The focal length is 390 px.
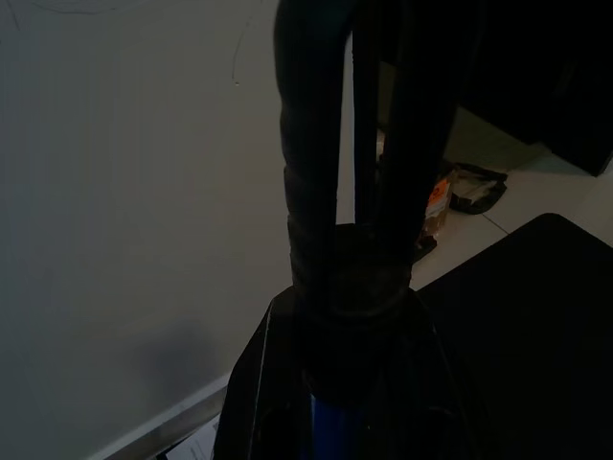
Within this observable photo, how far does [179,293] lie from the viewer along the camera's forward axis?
50.5cm

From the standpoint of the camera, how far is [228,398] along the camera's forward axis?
6.8cm

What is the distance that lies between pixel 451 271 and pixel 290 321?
2.740ft

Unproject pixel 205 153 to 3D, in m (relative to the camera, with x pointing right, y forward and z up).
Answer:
(-0.107, 0.411, 0.076)

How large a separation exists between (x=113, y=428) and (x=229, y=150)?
1.580 ft

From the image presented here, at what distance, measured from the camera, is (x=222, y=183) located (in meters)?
0.444

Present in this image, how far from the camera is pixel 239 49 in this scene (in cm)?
36.6

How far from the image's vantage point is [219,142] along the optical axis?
0.413m

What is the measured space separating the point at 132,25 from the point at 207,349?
1.507 feet

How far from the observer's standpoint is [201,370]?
627 millimetres

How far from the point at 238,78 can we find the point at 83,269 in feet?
0.855

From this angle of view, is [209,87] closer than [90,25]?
No

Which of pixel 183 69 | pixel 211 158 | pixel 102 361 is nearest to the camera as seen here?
pixel 183 69

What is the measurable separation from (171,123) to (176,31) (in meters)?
0.082

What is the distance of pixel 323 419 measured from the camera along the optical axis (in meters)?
0.087

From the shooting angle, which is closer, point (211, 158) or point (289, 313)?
point (289, 313)

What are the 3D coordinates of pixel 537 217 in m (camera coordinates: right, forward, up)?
(0.554, 0.921, 0.019)

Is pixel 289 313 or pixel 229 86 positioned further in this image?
pixel 229 86

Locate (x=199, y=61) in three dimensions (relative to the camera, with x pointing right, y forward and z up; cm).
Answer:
(-9.7, 35.4, 15.0)

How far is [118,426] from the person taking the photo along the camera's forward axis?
599mm

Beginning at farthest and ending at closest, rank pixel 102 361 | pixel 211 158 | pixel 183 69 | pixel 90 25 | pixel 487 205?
pixel 487 205 → pixel 102 361 → pixel 211 158 → pixel 183 69 → pixel 90 25

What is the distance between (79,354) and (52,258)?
0.155 metres

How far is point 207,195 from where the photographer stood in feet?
1.455
